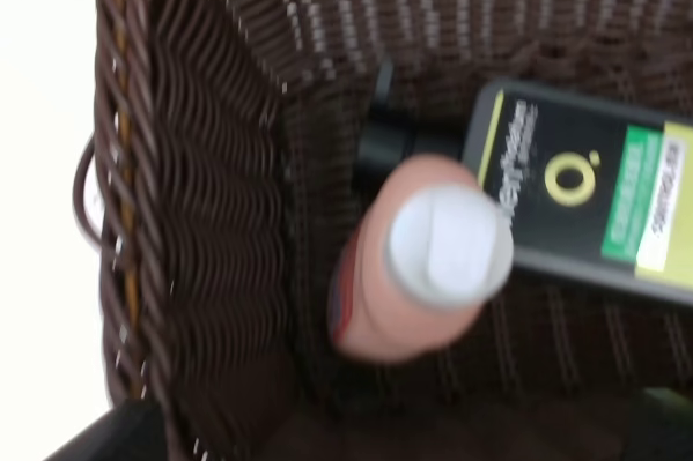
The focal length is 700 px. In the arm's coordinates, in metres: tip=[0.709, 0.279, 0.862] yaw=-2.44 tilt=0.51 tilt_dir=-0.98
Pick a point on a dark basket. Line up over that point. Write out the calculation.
Dark basket: pixel (235, 71)
Where the gripper would land: (360, 363)
Error right in the image ~ -0.044 m
Error up in the image ~ 0.106 m
Image right, in the arm's axes = (cos(yaw), sin(yaw)) = (cos(-2.44), sin(-2.44)) = (-0.764, -0.645)
Image up, in the arm's axes = (-sin(yaw), cos(yaw)) = (0.645, -0.764)
Move = error right * image right + error up * image up = -0.044 * (-0.764, -0.645) + 0.106 * (0.645, -0.764) = (0.102, -0.053) m
Target = tip + move = (0.709, 0.279) + (0.102, -0.053) = (0.811, 0.226) m
Distance to move = sqrt(0.102**2 + (-0.053)**2) = 0.115 m
Lined up to begin with (within 0.02 m)? 0.115 >= 0.02, so no
